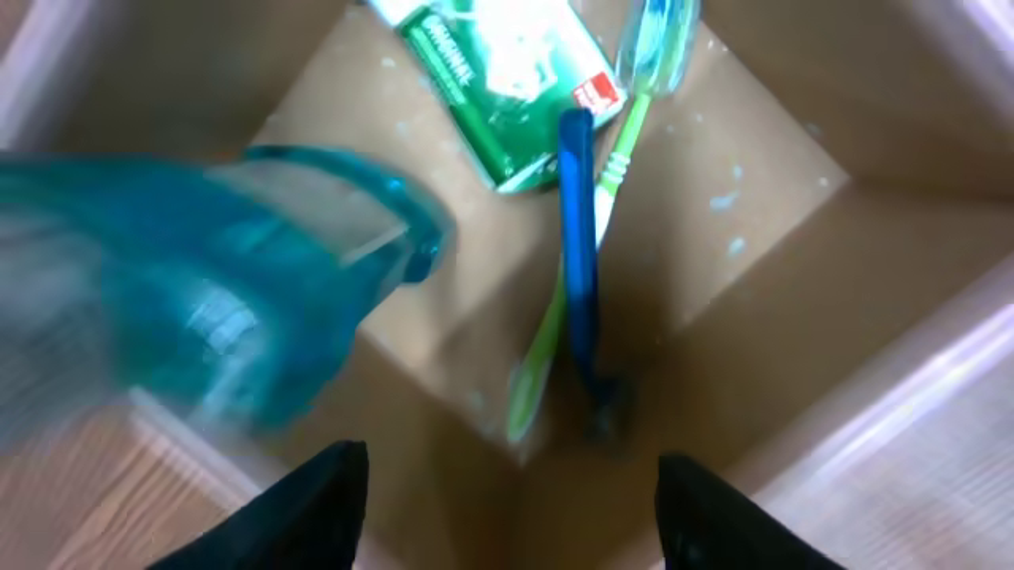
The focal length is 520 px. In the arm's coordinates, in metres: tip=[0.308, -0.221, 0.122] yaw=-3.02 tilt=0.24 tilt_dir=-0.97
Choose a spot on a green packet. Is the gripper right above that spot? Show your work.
Green packet: pixel (509, 54)
Spot straight below the gripper: (539, 297)
Error right in the picture ≈ -0.009 m
Error up in the picture ≈ 0.088 m
Picture right, in the arm's axes = (cos(yaw), sin(yaw)) = (cos(-3.02), sin(-3.02)) = (-0.993, -0.121)
Picture up, in the arm's axes = (-sin(yaw), cos(yaw)) = (0.121, -0.993)
Move = error right × picture right + error up × picture up = -0.009 × (-0.993, -0.121) + 0.088 × (0.121, -0.993) = (0.020, -0.086) m
New position = tip + move = (0.308, -0.221) + (0.020, -0.086) = (0.328, -0.307) m
Length of the move = √(0.020² + (-0.086)²) = 0.088 m
Lined up (within 0.02 m)? 0.088 ≥ 0.02, so no
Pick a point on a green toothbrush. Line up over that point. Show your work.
Green toothbrush: pixel (659, 26)
Spot straight below the gripper: (539, 297)
Error right in the picture ≈ 0.041 m
Error up in the picture ≈ 0.102 m
Picture right, in the arm's axes = (cos(yaw), sin(yaw)) = (cos(-3.02), sin(-3.02)) = (-0.993, -0.121)
Picture up, in the arm's axes = (-sin(yaw), cos(yaw)) = (0.121, -0.993)
Move = error right × picture right + error up × picture up = 0.041 × (-0.993, -0.121) + 0.102 × (0.121, -0.993) = (-0.028, -0.106) m
New position = tip + move = (0.308, -0.221) + (-0.028, -0.106) = (0.280, -0.327) m
Length of the move = √((-0.028)² + (-0.106)²) = 0.110 m
Lined up already (within 0.02 m)? 0.110 ≥ 0.02, so no
